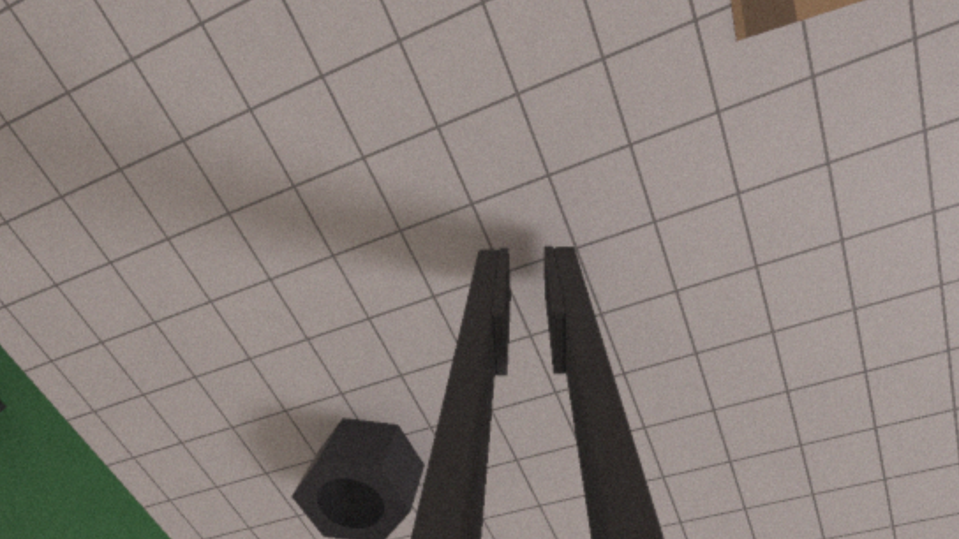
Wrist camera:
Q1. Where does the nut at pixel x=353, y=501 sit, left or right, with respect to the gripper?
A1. Left.

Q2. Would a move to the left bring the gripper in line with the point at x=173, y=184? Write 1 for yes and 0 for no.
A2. 1

